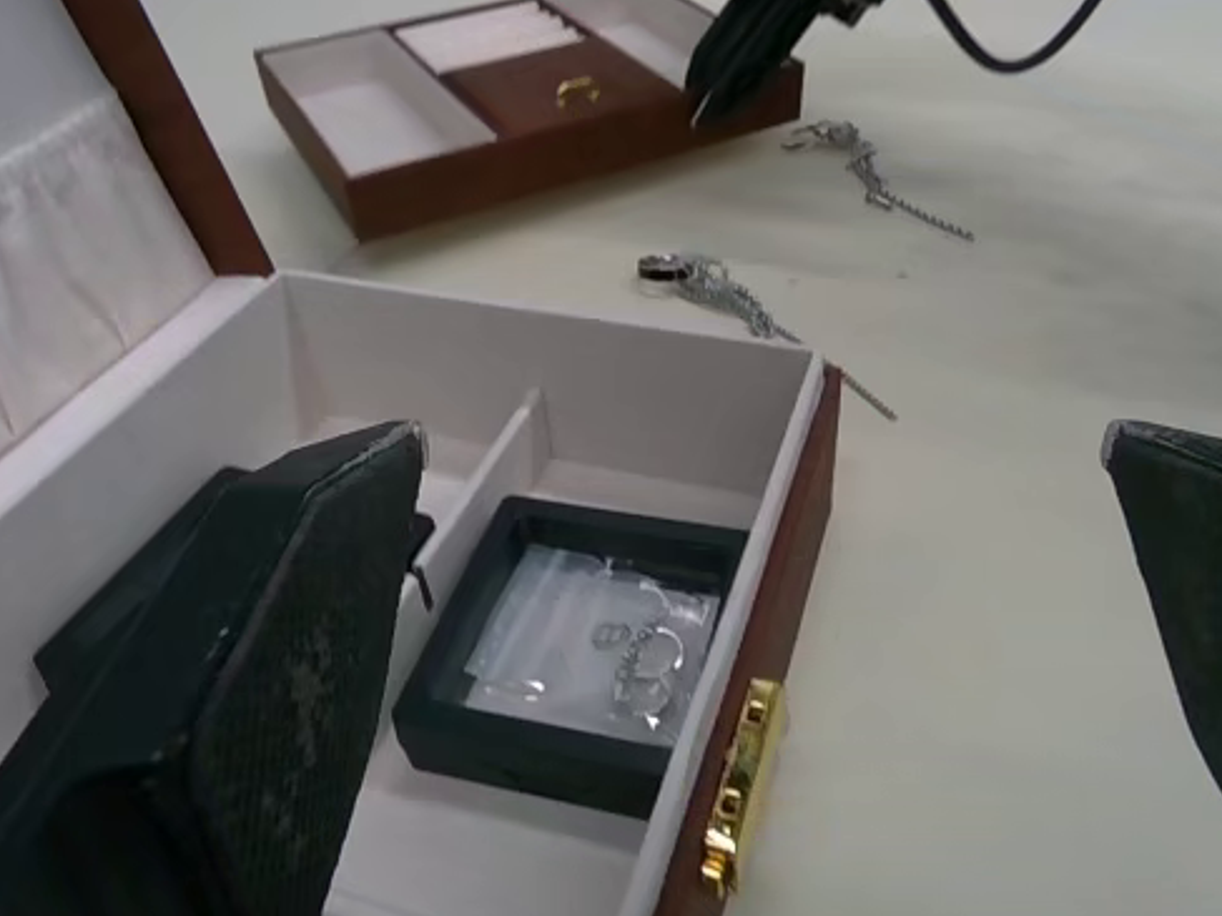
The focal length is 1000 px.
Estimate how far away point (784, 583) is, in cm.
20.6
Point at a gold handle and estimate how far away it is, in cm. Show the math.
Location: (749, 761)
Endpoints: (715, 891), (773, 680)
Span in the image = √((773 - 715)² + (891 - 680)²) = 219 px
Real span ≈ 3.7 cm
Distance = focal length · real span / span in the image = 1000 · 3.7 / 219 = 16.9 cm
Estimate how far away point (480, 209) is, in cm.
39.9
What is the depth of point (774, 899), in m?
0.196
